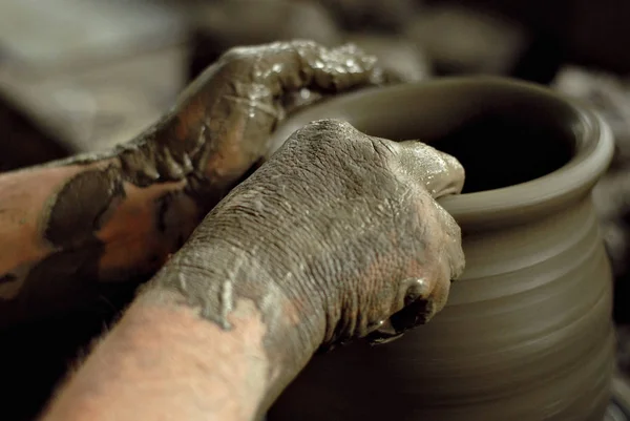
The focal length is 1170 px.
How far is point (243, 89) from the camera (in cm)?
83.5
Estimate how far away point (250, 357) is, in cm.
62.2
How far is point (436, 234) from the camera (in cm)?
67.4
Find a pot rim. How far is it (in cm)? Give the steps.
Pixel: (521, 192)
Opposite edges: (291, 117), (600, 173)
Apparent size = √((600 − 291)² + (173 − 117)²) = 314 px
Physical size ≈ 19.5 cm
Depth = focal length × physical size ÷ apparent size = 1170 × 19.5 ÷ 314 = 72.7 cm
